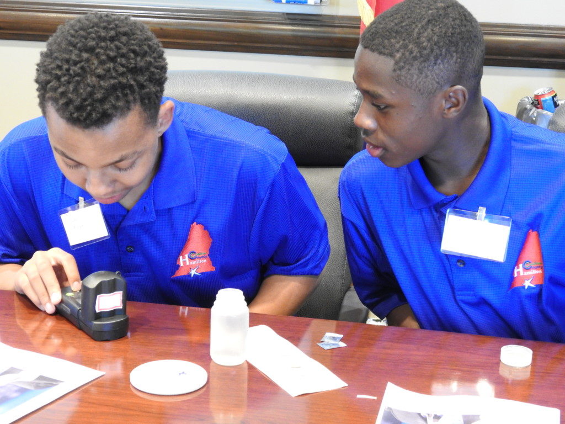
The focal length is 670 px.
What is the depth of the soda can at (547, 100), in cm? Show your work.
Endpoints: (533, 99), (557, 99)
Actual span ≈ 7.4 cm
Span in the image = 557 - 533 = 24 px
Distance from the camera = focal length × actual span / span in the image = 670 × 7.4 / 24 = 206.6 cm
